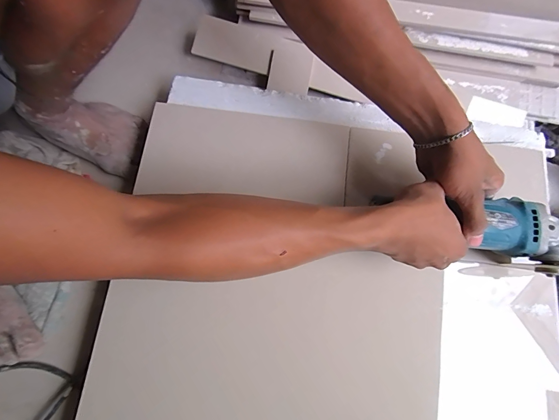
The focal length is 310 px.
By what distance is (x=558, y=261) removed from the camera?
1.187ft

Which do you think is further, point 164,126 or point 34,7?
point 164,126

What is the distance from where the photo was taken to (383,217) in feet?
0.972

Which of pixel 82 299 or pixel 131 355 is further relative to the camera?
pixel 131 355

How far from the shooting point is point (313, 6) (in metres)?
0.319

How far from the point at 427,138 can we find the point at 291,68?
0.291 metres

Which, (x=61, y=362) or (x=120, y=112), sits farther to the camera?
(x=120, y=112)

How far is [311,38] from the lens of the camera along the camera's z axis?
13.56 inches

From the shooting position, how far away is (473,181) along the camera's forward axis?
33.5 centimetres

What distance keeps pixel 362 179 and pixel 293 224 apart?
0.209 metres

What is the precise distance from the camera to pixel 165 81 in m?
0.571

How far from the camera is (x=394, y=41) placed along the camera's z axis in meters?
0.311

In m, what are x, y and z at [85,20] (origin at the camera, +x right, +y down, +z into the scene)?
(-0.169, -0.165, 0.268)

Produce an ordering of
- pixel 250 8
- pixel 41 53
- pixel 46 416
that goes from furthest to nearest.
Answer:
1. pixel 250 8
2. pixel 46 416
3. pixel 41 53

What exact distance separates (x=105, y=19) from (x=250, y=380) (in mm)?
569

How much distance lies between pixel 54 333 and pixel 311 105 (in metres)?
0.520

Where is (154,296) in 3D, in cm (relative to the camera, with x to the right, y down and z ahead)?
(-23.9, 16.6, 59.0)

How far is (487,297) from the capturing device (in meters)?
0.425

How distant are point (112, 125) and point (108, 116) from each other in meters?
0.018

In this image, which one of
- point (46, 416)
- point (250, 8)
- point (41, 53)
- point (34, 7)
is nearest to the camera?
point (34, 7)

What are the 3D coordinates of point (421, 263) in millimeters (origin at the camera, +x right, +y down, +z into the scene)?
(162, 60, 350)

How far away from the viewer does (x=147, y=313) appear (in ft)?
1.893

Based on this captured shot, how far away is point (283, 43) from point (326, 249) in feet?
1.326
